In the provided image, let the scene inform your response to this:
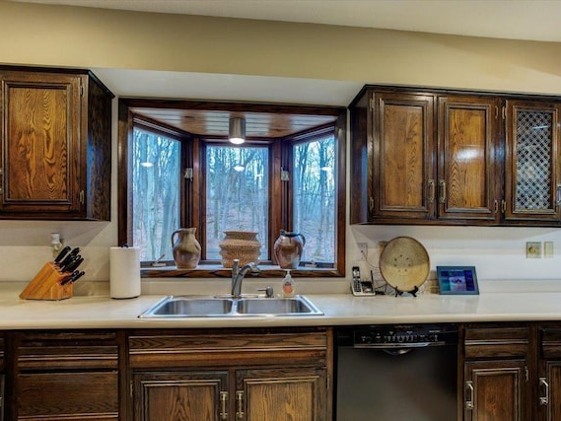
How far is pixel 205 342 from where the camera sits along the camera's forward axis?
167cm

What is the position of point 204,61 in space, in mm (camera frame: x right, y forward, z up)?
(-389, 1896, 763)

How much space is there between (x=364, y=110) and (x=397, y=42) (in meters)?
0.40

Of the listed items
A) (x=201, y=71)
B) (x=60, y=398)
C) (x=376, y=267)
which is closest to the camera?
(x=60, y=398)

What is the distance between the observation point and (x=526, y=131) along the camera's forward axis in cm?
213

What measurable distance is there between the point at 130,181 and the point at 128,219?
0.77ft

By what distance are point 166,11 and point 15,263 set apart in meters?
1.66

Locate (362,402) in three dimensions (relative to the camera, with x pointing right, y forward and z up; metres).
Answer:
(0.38, 1.73, -0.90)

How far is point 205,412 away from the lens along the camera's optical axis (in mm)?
1653

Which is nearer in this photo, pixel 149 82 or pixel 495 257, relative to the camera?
pixel 149 82

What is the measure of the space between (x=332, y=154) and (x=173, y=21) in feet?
4.09

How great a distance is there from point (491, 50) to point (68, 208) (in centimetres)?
245

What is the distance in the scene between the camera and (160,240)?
249cm

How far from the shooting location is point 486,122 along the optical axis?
82.6 inches

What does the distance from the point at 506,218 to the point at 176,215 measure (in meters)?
2.05

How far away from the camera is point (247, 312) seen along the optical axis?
84.4 inches

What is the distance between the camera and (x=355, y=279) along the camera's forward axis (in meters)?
2.30

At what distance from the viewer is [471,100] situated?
82.4 inches

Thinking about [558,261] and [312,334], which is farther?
[558,261]

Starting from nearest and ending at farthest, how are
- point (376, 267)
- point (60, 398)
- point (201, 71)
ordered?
point (60, 398) → point (201, 71) → point (376, 267)

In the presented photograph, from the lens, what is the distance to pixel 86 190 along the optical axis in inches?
73.8

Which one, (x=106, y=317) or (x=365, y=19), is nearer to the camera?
(x=106, y=317)

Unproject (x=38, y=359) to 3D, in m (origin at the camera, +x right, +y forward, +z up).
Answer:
(-1.05, 1.61, -0.65)
